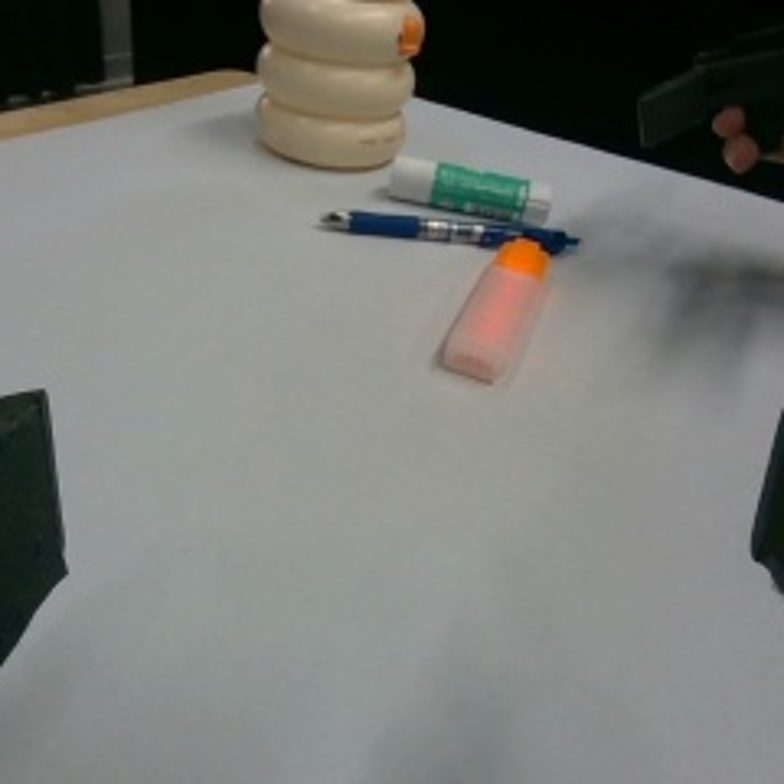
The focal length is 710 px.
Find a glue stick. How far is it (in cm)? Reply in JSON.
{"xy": [491, 328], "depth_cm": 30.0}
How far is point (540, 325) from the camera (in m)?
0.335
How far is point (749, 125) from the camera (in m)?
0.354
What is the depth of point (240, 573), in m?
0.198
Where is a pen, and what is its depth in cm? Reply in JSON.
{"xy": [409, 227], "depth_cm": 39.1}
